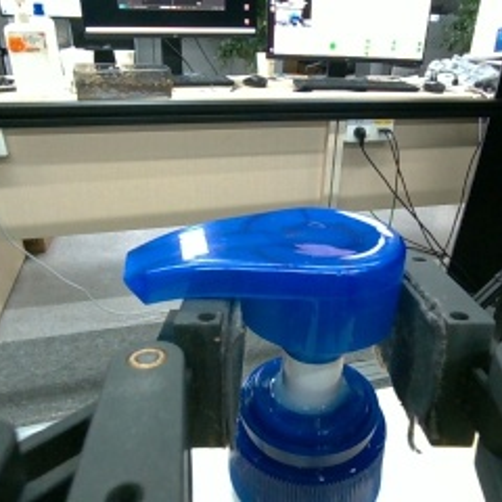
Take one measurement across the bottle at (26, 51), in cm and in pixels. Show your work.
Physical span ≈ 12.3 cm
Edge pixels: (8, 55), (57, 46)
Span in pixels = √((57 - 8)² + (55 - 46)²) = 50 px
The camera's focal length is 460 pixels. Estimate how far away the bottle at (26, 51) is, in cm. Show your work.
Distance = focal length · physical span / span in pixels = 460 · 12.3 / 50 = 113.2 cm
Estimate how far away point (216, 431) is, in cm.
7.9
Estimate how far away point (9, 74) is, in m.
1.454
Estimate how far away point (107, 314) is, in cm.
161.3
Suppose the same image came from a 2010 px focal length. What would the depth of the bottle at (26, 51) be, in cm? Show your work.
Distance = focal length · physical span / span in pixels = 2010 · 12.3 / 50 = 494.5 cm
